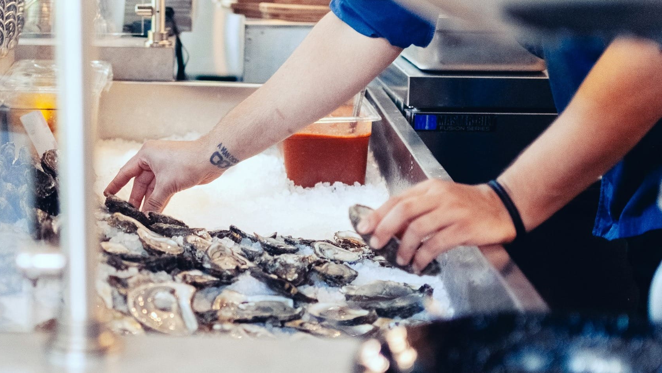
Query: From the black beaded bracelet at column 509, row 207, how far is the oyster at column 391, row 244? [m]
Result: 0.133
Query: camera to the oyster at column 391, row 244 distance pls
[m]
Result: 0.875
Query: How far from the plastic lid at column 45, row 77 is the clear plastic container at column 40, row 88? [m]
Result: 0.046
